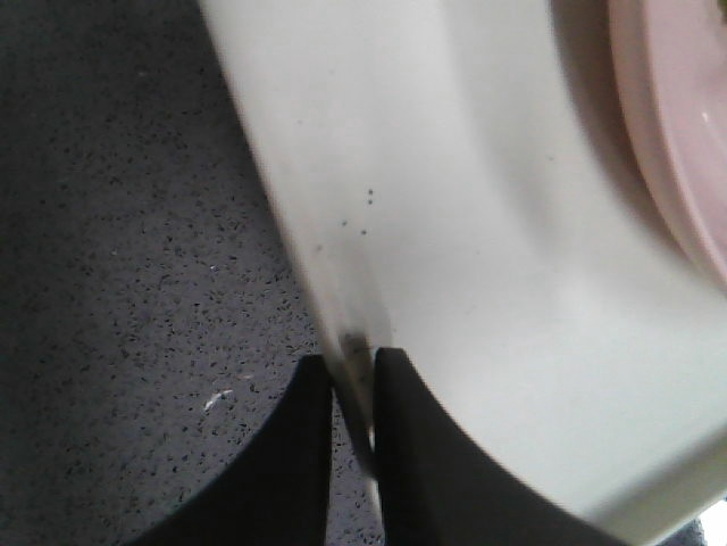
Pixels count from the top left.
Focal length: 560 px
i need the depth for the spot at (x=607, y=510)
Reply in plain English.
That's 145 mm.
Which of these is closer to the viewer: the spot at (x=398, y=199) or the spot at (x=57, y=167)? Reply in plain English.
The spot at (x=398, y=199), I think.
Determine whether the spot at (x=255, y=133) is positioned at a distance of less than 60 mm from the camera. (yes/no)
No.
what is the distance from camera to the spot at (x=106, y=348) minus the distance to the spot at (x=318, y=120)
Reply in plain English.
Roughly 109 mm.
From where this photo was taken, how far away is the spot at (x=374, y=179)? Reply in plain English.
About 129 mm.
